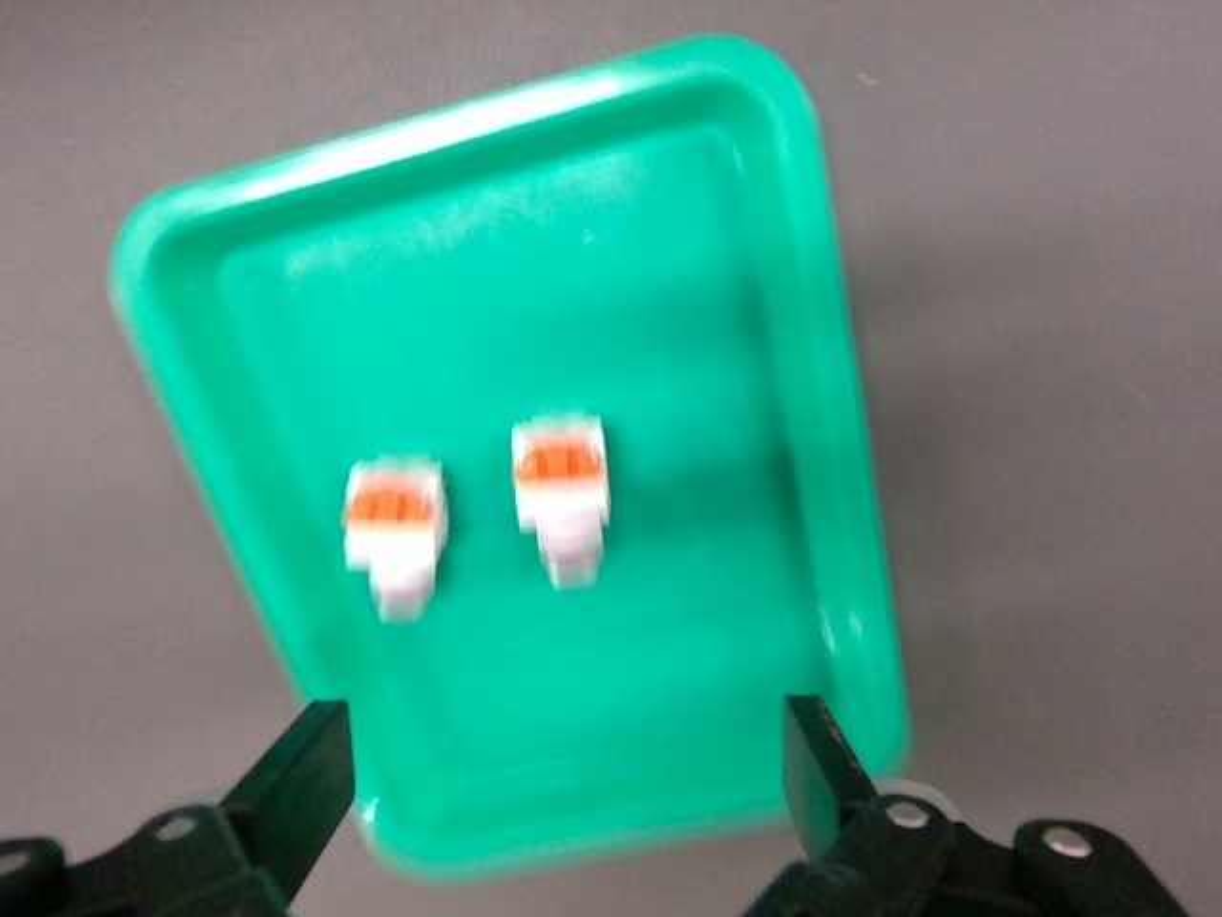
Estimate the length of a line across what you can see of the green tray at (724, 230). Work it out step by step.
Real size ≈ 27.6 cm
Edge pixels: (236, 567), (862, 394)
Size in pixels = √((862 - 236)² + (567 - 394)²) = 649 px
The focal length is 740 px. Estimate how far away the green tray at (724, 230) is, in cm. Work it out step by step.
Depth = focal length × real size / size in pixels = 740 × 27.6 / 649 = 31.5 cm
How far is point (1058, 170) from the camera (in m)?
0.29
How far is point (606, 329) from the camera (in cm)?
31.1
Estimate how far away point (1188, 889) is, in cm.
40.9
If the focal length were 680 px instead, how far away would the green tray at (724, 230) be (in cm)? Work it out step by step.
Depth = focal length × real size / size in pixels = 680 × 27.6 / 649 = 28.9 cm
